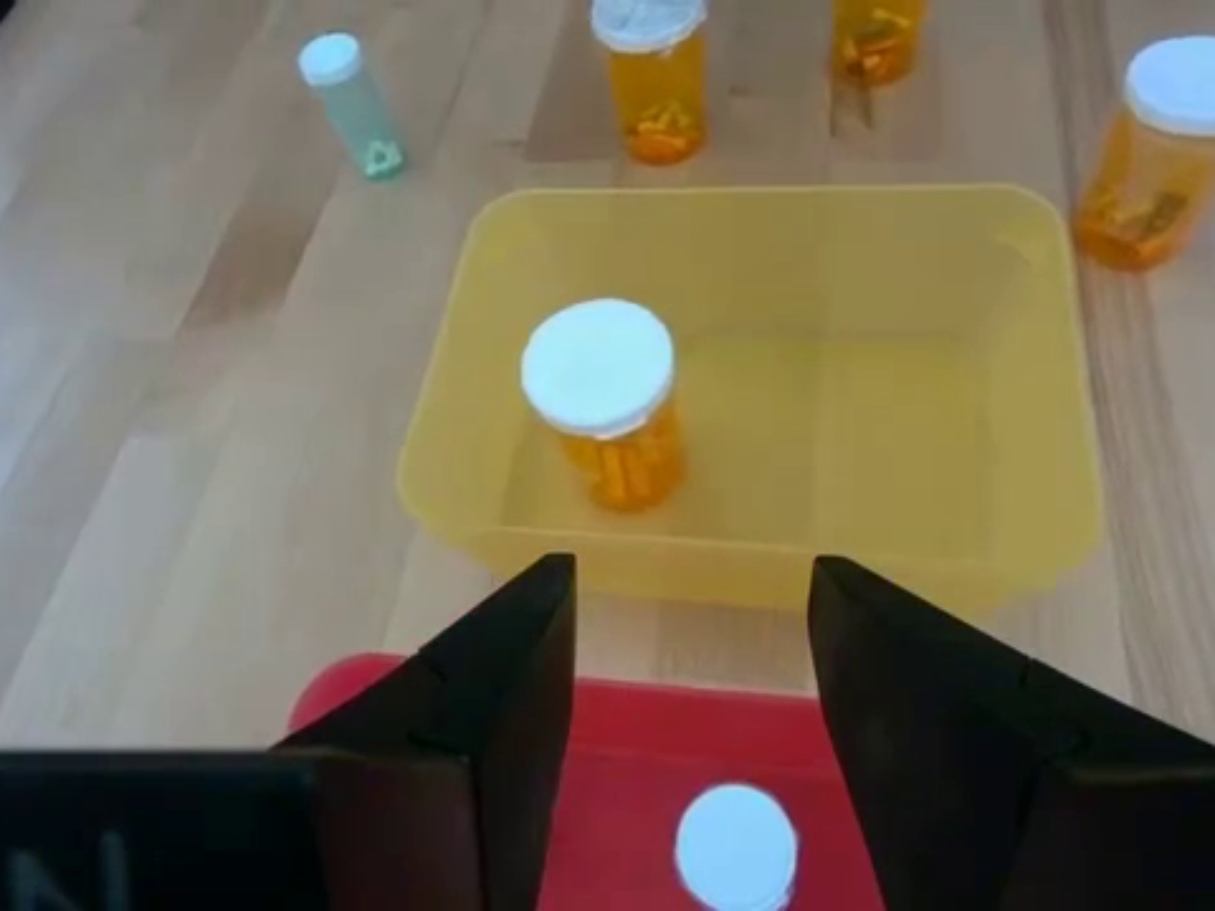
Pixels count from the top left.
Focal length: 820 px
the yellow bin breadth (centimetres) = 13.3
camera range to the big orange bottle at pixel 1208,84 (centimetres) = 25.4
the yellow bin actual length (centimetres) = 18.7
